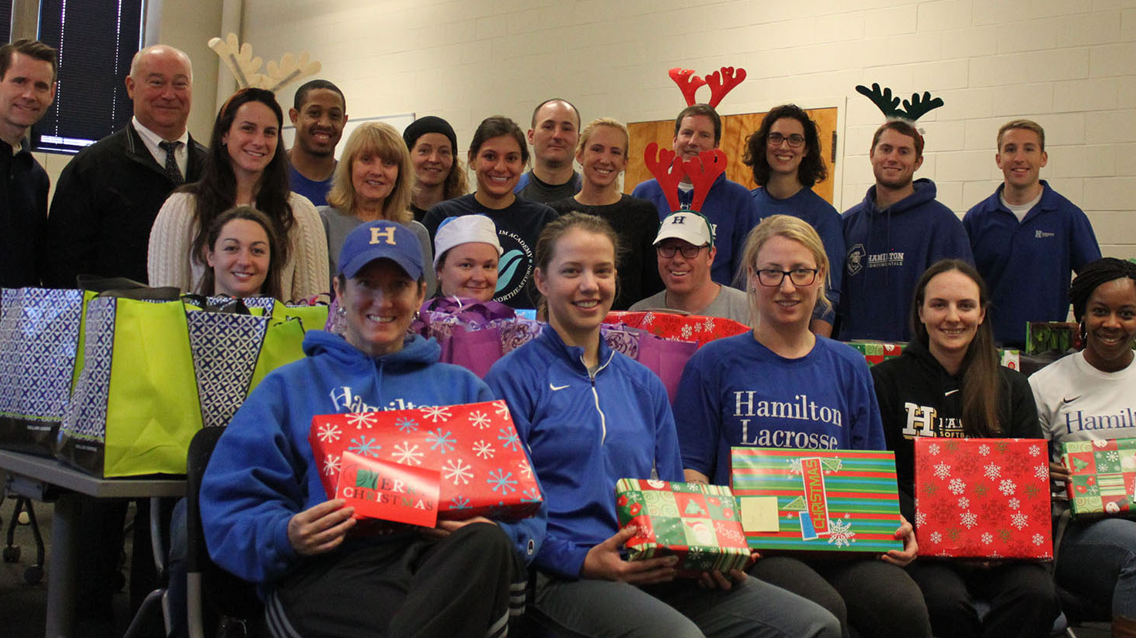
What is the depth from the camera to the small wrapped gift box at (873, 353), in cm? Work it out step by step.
Edge pixels: (846, 343), (906, 343)
True size across the line of sight ≈ 18.5 cm
Size in the image = 906 − 846 = 60 px
Focal length ≈ 1100 px
Distance = focal length × true size ÷ size in the image = 1100 × 18.5 ÷ 60 = 339.2 cm
